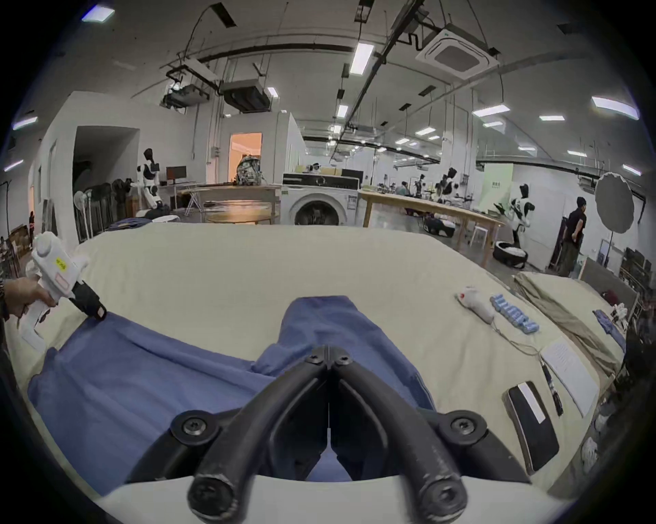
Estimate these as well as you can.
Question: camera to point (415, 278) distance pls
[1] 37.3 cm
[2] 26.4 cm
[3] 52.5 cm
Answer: 3

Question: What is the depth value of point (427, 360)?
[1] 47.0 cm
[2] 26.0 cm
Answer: 2

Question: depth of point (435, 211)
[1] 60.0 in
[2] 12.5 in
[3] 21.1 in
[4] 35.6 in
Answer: 1

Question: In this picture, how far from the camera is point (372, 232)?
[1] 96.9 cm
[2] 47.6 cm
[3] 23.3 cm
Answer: 1

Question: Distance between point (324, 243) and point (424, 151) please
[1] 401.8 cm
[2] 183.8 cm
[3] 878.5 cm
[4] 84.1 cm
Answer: 3

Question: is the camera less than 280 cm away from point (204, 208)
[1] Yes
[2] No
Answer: 1

